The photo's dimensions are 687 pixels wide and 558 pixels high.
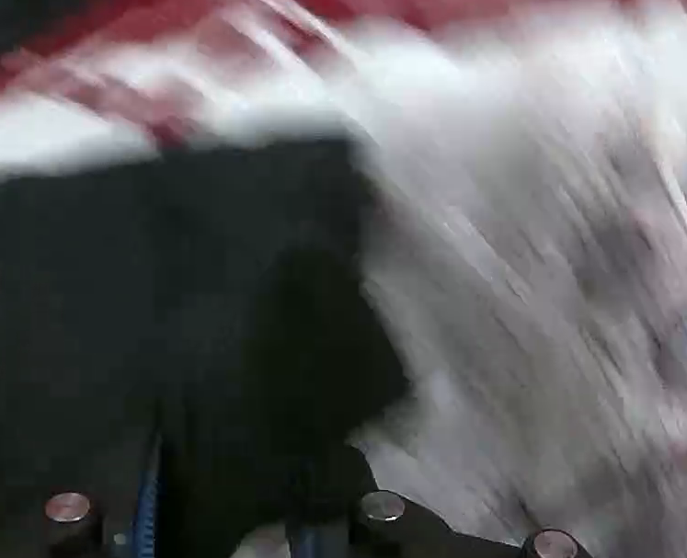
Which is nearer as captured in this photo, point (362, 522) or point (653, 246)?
point (362, 522)

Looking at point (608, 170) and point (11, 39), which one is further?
point (11, 39)

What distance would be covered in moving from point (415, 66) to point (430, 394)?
0.335 ft

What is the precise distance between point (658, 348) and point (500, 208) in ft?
0.198

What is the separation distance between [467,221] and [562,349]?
4.4 centimetres

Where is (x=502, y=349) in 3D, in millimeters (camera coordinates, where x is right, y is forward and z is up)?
(42, 145, -19)

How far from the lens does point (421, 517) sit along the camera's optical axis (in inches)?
3.27

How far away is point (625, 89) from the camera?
16.1 cm

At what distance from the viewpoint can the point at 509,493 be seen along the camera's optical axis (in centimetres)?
13.4

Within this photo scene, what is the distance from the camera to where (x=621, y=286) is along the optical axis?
14.5cm

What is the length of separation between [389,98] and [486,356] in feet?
0.275

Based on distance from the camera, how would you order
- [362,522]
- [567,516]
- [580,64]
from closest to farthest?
[362,522] < [567,516] < [580,64]

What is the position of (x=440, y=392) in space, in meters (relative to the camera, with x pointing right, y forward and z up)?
(0.026, 0.145, -0.029)

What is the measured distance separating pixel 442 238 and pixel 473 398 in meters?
0.044

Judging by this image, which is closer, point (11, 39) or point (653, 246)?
point (653, 246)

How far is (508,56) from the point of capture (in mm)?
172

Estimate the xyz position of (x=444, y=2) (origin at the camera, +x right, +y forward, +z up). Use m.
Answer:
(0.040, 0.182, 0.095)

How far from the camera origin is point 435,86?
17.2cm

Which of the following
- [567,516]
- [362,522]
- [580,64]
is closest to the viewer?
[362,522]

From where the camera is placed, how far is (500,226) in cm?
15.5

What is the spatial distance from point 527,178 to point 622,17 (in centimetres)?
8.0

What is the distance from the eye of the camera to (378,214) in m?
0.161

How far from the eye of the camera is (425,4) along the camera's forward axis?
184 millimetres
